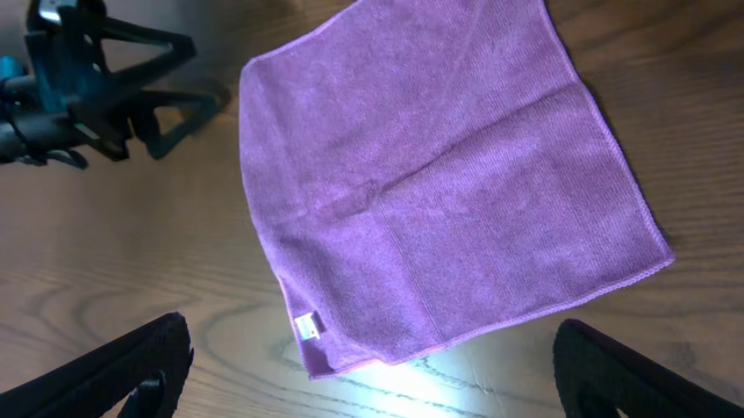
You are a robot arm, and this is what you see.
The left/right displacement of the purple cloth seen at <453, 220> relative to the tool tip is 64mm to the right.
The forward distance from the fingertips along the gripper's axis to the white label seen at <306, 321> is 193mm.
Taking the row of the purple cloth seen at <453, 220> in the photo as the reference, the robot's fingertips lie below it.
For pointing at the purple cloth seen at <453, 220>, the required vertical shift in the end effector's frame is down.
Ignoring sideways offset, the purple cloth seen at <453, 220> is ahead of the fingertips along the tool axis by 187mm.
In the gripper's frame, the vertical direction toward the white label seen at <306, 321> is down.
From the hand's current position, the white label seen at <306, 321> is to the left.
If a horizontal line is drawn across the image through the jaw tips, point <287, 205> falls above it.
